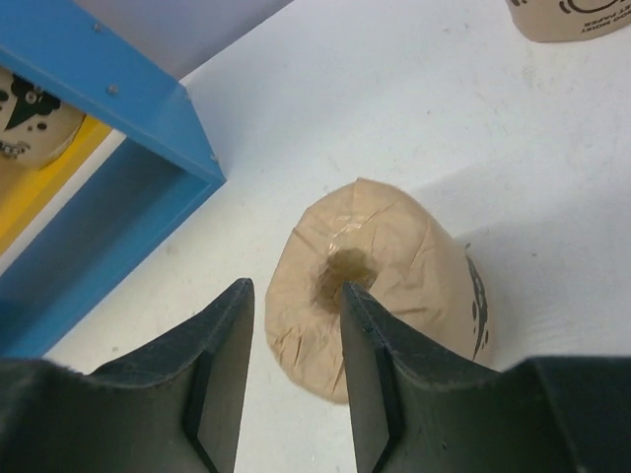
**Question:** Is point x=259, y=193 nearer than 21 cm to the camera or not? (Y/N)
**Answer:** N

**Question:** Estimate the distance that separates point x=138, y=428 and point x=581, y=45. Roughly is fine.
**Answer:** 36 cm

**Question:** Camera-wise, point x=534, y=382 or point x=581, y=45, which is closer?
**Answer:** Point x=534, y=382

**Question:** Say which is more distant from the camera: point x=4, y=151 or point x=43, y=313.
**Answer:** Point x=43, y=313

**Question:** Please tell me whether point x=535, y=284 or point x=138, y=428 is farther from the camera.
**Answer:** Point x=535, y=284

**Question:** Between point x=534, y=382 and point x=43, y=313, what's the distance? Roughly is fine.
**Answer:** 66 cm

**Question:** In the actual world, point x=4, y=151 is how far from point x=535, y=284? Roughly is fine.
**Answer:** 43 cm

